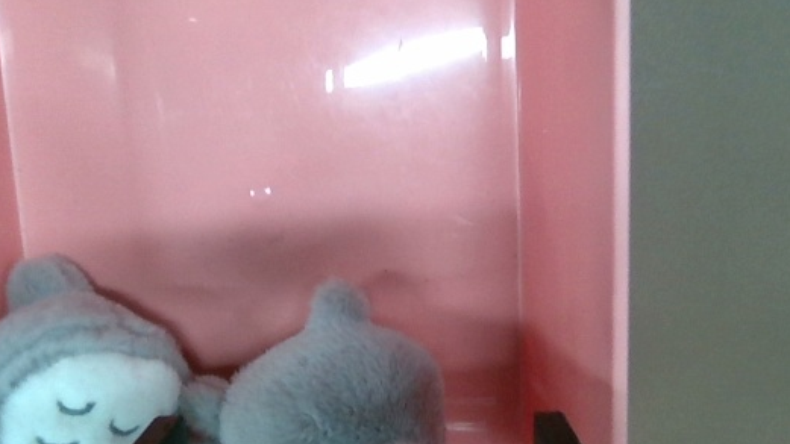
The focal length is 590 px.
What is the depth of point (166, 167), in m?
0.25
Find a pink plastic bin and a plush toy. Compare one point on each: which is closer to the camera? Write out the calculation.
Pink plastic bin: at (232, 76), depth ≈ 24.3 cm
Plush toy: at (329, 425), depth ≈ 19.1 cm
Compare the depths: 19.1 < 24.3
Closer to the camera: plush toy
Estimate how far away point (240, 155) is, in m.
0.25
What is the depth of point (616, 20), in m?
0.14
